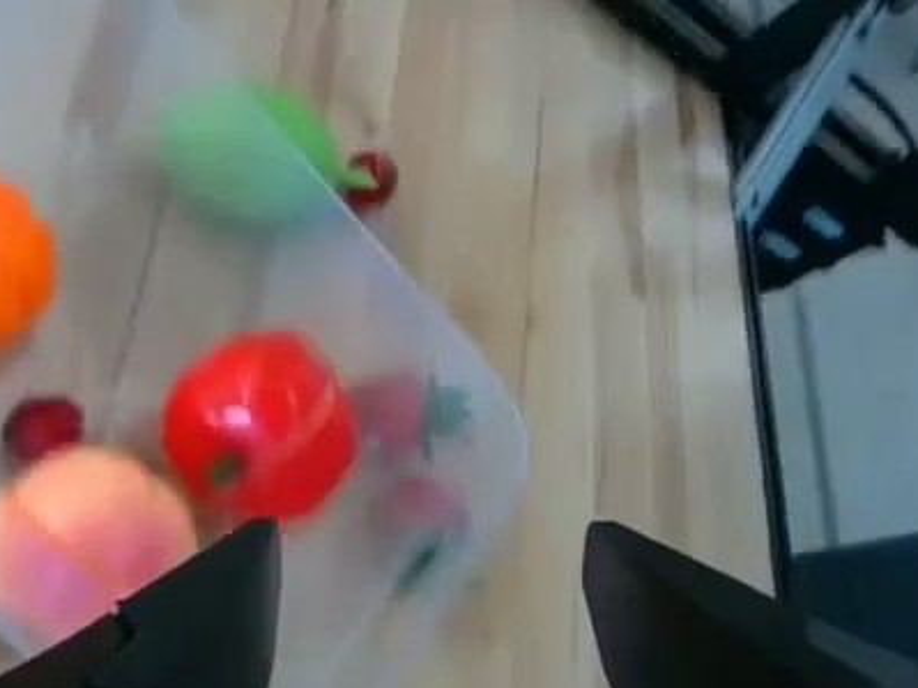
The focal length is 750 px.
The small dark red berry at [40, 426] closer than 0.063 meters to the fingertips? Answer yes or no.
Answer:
no
